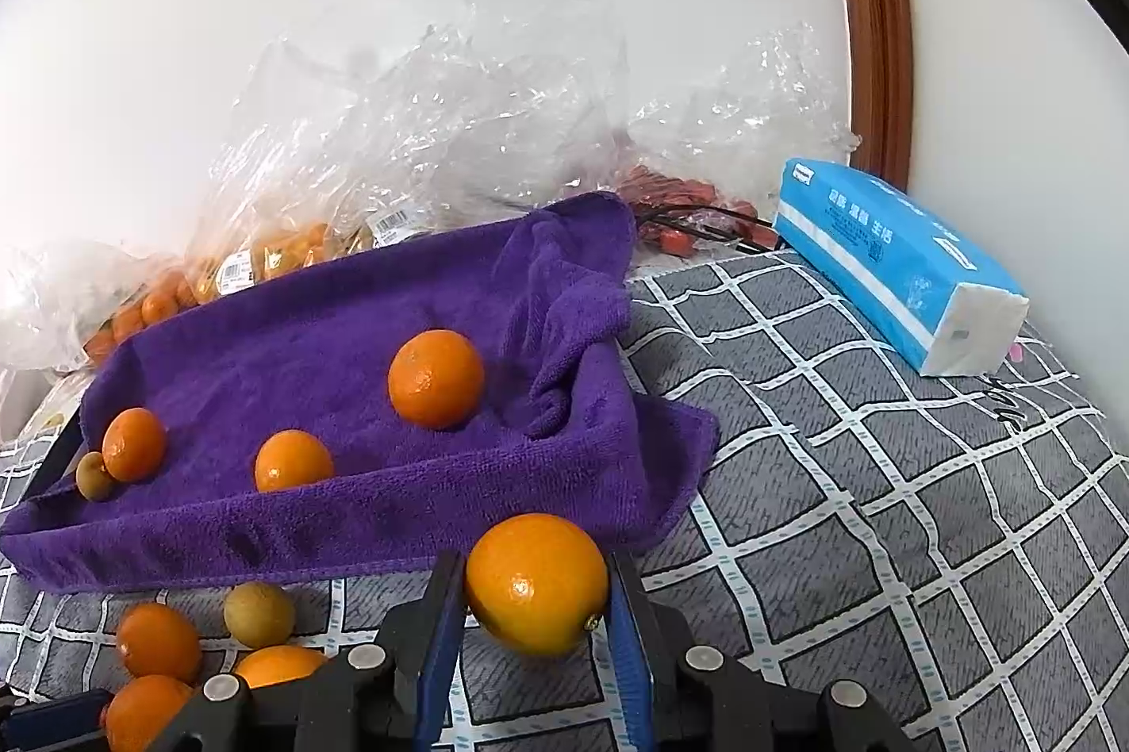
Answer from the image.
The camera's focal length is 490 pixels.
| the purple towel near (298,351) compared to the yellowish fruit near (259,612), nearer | The yellowish fruit. |
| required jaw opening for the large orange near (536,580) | 3.2 cm. |
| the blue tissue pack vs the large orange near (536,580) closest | The large orange. |
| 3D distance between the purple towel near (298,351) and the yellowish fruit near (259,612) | 18.6 cm. |
